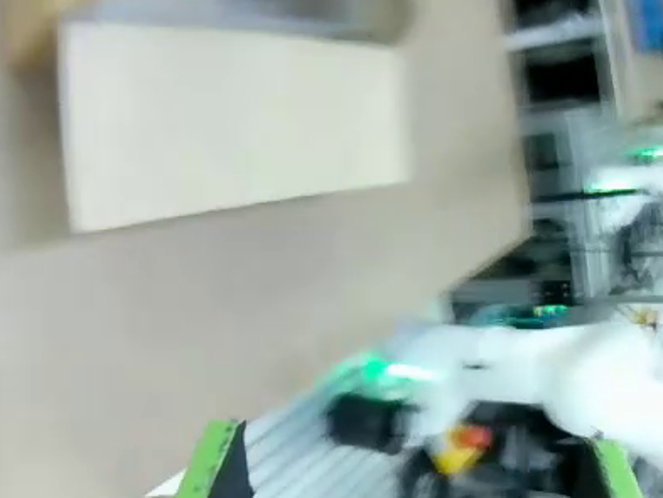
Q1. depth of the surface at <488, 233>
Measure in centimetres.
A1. ~92.2 cm

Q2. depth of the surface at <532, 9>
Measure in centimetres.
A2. ~227.1 cm

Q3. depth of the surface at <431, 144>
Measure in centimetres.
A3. ~80.3 cm

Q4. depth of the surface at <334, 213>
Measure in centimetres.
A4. ~67.1 cm

